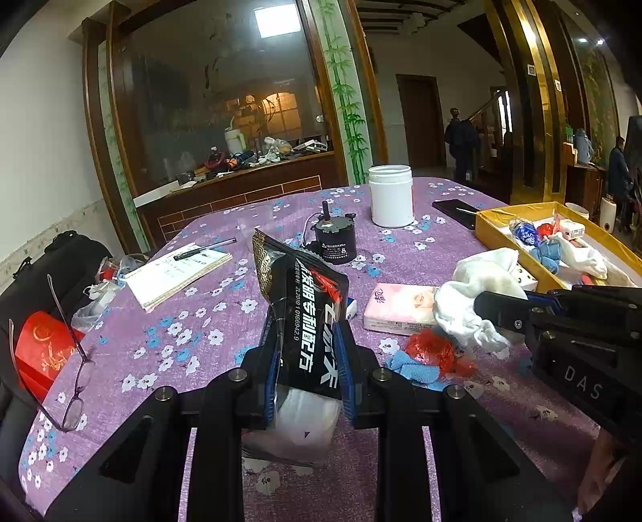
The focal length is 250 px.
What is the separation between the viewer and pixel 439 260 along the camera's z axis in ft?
1.01

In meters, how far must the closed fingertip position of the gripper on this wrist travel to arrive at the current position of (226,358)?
0.14

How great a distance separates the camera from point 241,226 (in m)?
0.59

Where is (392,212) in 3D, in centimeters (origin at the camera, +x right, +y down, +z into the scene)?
(15.2, -9.1, 42.0)

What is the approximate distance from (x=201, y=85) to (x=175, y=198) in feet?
2.30

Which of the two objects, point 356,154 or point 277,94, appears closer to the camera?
point 277,94

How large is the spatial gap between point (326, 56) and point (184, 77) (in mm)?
849

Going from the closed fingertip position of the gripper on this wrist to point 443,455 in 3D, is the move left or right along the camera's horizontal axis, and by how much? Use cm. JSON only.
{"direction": "right", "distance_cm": 4.0}

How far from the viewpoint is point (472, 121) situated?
7.582ft

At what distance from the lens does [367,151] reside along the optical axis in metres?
1.34

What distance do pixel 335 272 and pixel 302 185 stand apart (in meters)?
1.17

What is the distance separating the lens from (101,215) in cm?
127.9

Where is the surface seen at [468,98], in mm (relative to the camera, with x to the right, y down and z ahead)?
(3333, -3405, 3474)

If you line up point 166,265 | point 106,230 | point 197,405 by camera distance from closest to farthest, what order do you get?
point 197,405 < point 166,265 < point 106,230

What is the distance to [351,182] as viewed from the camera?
1.42 m

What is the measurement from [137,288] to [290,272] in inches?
16.10

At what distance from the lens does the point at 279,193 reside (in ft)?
4.09

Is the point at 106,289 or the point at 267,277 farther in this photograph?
the point at 106,289

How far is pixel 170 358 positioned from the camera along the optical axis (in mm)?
233

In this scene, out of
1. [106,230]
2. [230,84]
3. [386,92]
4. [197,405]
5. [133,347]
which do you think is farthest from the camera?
[386,92]

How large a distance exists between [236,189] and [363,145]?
77.0 centimetres

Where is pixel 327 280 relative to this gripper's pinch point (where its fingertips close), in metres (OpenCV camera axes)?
(0.011, -0.025, 0.008)

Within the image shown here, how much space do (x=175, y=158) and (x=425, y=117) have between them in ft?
15.58

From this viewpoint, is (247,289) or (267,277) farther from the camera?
(247,289)

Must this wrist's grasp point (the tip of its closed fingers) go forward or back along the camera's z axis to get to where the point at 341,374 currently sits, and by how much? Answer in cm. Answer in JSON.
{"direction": "back", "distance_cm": 4.2}

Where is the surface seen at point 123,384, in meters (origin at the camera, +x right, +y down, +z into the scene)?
(-0.209, 0.137, 0.197)

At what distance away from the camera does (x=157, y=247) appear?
4.452 feet
